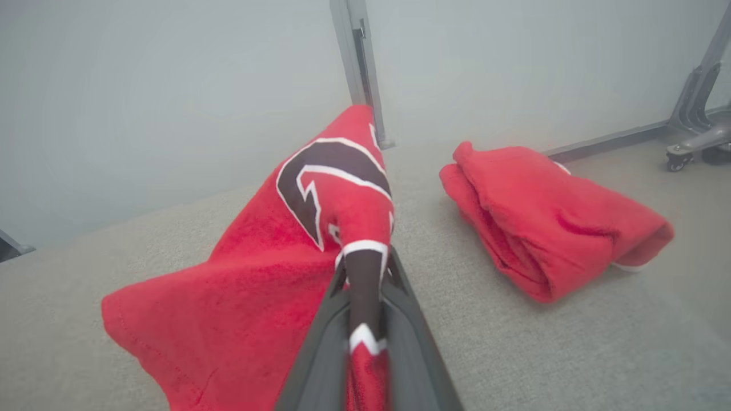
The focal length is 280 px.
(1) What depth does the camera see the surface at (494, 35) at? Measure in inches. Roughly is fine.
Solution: 23in.
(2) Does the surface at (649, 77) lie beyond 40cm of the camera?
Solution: Yep.
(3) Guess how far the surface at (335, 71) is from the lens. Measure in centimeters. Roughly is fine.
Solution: I'd estimate 59cm.
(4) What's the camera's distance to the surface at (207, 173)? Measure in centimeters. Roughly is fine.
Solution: Looks like 67cm.
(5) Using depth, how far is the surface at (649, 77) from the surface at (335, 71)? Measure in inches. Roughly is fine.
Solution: Approximately 31in.
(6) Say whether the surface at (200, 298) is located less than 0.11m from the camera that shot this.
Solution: Nope.
